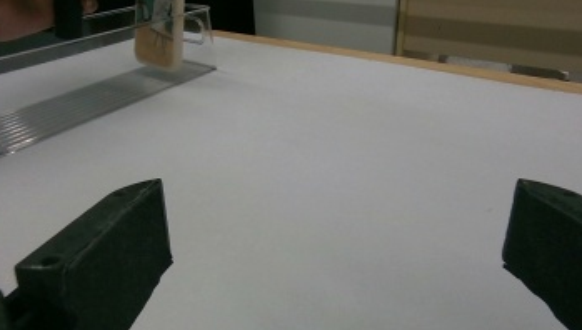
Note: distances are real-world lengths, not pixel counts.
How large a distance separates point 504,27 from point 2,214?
1.470 m

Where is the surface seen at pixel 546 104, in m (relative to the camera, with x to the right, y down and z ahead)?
(0.237, -0.057, 0.327)

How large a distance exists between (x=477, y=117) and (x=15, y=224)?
359mm

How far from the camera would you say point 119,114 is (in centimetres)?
36.6

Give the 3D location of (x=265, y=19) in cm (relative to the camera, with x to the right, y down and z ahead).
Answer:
(-12.1, -71.7, 179.3)

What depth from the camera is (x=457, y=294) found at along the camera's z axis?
0.167 m

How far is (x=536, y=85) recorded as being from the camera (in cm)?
36.2

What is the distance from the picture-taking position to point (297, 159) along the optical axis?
277 millimetres

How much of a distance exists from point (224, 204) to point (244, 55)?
1.094ft

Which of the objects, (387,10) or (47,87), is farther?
(387,10)

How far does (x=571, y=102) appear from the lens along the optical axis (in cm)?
32.5

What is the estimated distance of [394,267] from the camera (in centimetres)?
18.3

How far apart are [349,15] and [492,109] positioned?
4.404ft

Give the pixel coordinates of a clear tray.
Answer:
(75,95)

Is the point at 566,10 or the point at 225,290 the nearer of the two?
the point at 225,290

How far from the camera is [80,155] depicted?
0.302 m

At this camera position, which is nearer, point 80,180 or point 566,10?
point 80,180

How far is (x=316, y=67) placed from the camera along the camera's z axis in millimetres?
452
